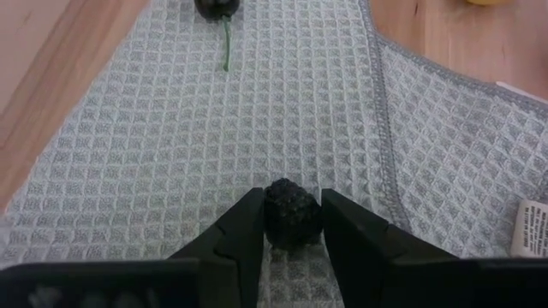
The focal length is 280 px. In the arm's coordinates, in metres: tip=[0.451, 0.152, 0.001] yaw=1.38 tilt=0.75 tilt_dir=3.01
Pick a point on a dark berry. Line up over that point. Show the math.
Dark berry: at (291, 215)
Where the gripper would land: (299, 200)
Gap right in the image ~ -0.004 m
Gap up in the image ~ -0.008 m
Image right, in the arm's axes = (cos(yaw), sin(yaw)) = (cos(1.38), sin(1.38)) = (0.190, 0.982)
Image up, in the arm's axes = (-sin(yaw), cos(yaw)) = (-0.982, 0.190)
Move = gap right * image right + gap up * image up = -0.004 * (0.190, 0.982) + (-0.008) * (-0.982, 0.190) = (0.007, -0.005) m
New position = tip + move = (0.451, 0.152) + (0.007, -0.005) = (0.458, 0.147) m
Distance to move = sqrt(0.007**2 + (-0.005)**2) = 0.009 m
Lined up already (within 0.02 m)? 0.009 < 0.02, so yes
